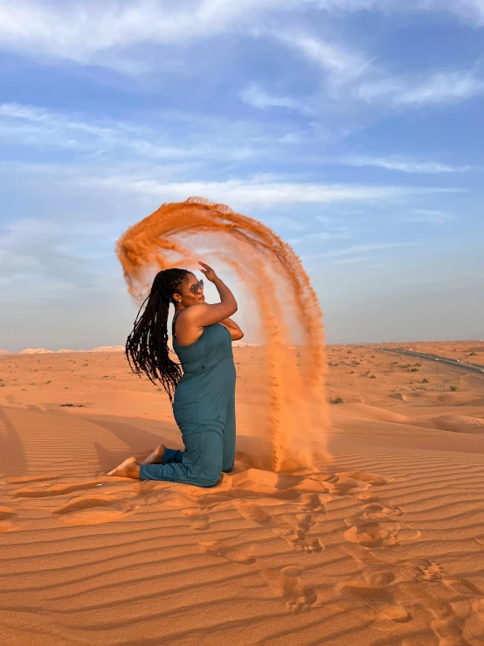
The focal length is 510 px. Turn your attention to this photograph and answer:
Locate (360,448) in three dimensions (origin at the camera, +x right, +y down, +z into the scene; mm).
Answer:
(1524, 1620, 6535)

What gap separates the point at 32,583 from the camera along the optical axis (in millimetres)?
2160

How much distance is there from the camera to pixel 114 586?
220 cm

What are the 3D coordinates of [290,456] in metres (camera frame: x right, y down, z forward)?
(0.46, 1.27, 4.82)

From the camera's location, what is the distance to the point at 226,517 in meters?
3.08

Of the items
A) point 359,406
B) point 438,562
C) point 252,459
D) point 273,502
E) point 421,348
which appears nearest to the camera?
point 438,562

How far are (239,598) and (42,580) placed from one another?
86 cm

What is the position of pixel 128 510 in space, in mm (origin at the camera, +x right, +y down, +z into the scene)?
(-695, 1154, 3117)

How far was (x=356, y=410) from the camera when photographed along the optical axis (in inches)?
537

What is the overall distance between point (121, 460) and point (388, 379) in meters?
19.3

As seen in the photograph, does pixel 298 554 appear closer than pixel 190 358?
Yes

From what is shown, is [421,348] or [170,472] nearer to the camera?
[170,472]

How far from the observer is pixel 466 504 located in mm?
3555

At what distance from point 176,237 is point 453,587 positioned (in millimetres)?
4001

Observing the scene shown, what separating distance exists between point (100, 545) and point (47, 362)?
38.2m

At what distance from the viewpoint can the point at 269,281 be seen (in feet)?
17.1

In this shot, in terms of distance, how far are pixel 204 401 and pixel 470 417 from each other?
9.95m

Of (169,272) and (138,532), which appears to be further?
(169,272)

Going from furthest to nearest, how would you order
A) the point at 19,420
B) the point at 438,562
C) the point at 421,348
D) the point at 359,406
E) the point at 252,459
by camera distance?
the point at 421,348 → the point at 359,406 → the point at 19,420 → the point at 252,459 → the point at 438,562

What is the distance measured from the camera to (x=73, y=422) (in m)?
8.63

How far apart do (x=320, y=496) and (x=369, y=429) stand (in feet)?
23.6

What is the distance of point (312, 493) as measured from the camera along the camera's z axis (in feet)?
12.1

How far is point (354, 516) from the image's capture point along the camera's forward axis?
3.21m
